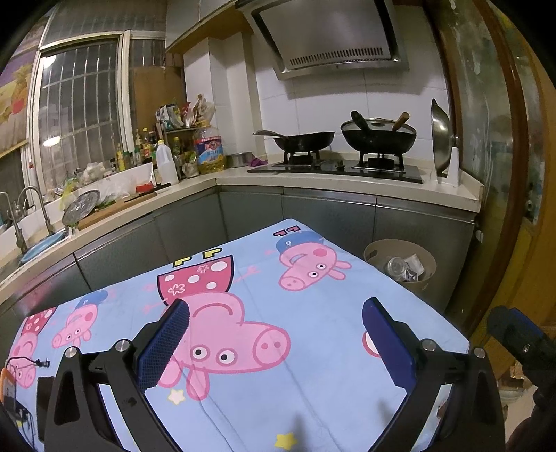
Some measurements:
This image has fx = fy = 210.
1. From the camera, how far is pixel <184, 190>? Use mm.
~866 millimetres.
2. From the camera, how far is pixel <295, 312>? Use mm.
~353 millimetres.
3. From the camera, how far is pixel <413, 327>? Use mm.
~282 millimetres.
4. From the camera, how far is pixel <142, 178>? Use mm.
~1063 millimetres.
5. From the camera, how far is pixel <171, 390>? Use mm.
~225 millimetres.
